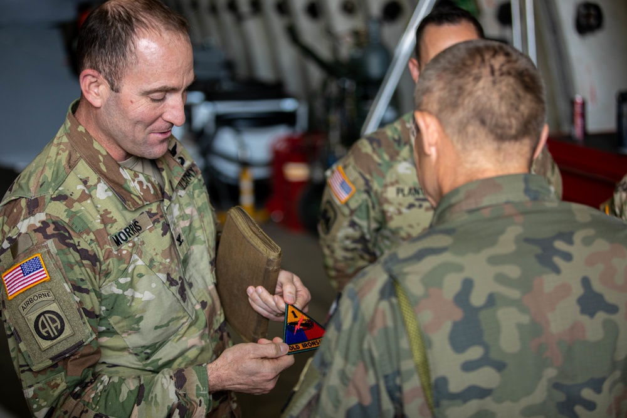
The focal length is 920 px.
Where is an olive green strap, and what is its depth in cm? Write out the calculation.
Pixel: (416, 343)
Opposite edges: (397, 281), (432, 413)
Apparent size = sqrt((432 - 397)**2 + (413 - 281)**2) = 137 px
Actual size ~ 17.9 cm
Depth = focal length * actual size / apparent size = 920 * 17.9 / 137 = 120.2 cm
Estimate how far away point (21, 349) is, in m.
1.378
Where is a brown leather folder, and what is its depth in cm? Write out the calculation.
Pixel: (244, 271)
Opposite edges: (243, 209), (247, 341)
Apparent size = sqrt((247 - 243)**2 + (341 - 209)**2) = 132 px
Actual size ~ 23.3 cm
Depth = focal length * actual size / apparent size = 920 * 23.3 / 132 = 162.4 cm
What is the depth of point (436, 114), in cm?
126.8
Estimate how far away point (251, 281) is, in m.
1.578
